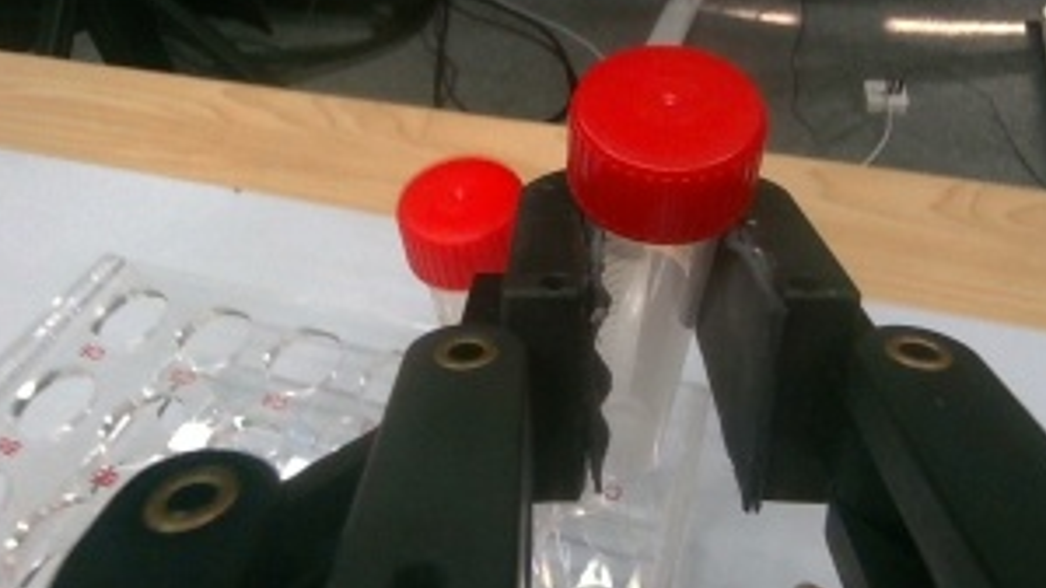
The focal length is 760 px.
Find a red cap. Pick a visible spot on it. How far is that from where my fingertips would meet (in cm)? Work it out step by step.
Where the fingertips would meet: pixel (632, 239), depth ≈ 11.2 cm
Red cap: pixel (669, 120), depth ≈ 6.6 cm
Forward = object depth − fingertip depth = 6.6 − 11.2 = -4.6 cm
Right of the fingertips ≈ 0.0 cm
Down from the fingertips ≈ -1.3 cm
Total distance = √(forward² + right² + down²) = √((-4.6)² + 0.0² + (-1.3)²) = 4.8 cm
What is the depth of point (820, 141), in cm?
129.5
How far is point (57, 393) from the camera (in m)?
0.165
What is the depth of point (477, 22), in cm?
169.0
